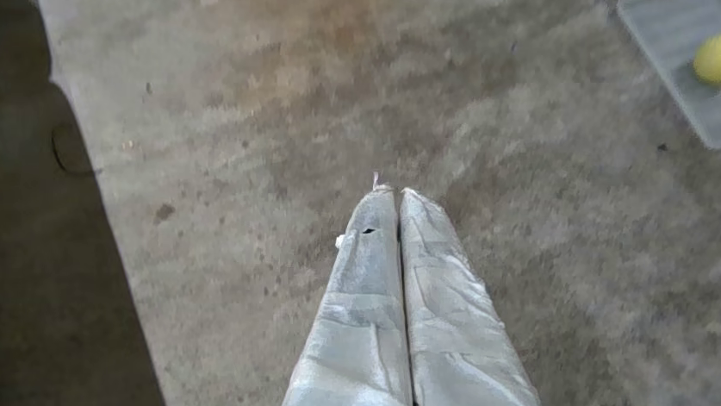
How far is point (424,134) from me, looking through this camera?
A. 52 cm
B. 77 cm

B

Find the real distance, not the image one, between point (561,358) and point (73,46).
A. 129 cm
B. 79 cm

B

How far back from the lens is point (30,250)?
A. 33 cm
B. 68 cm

B

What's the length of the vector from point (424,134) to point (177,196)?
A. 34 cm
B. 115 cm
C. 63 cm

A

